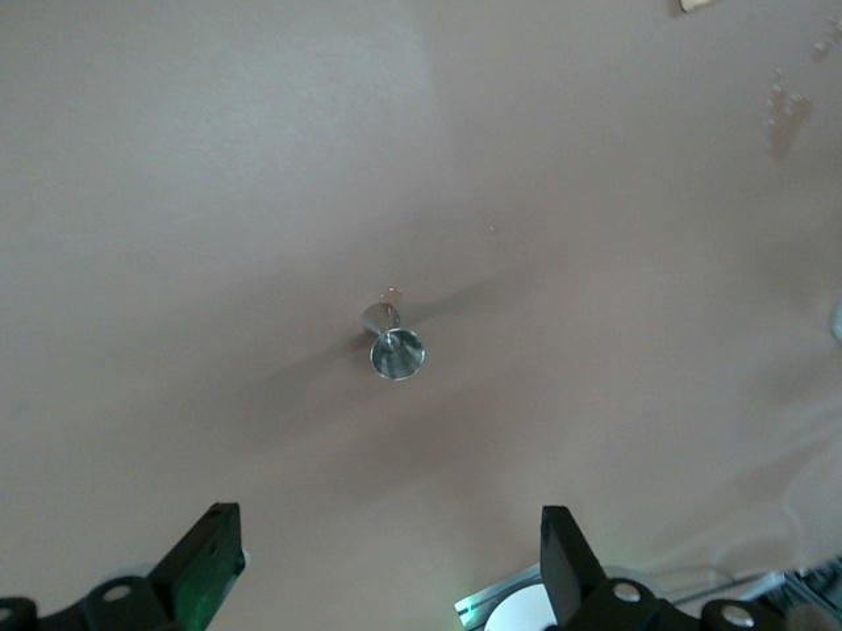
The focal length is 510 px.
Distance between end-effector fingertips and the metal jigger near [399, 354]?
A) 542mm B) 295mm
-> B)
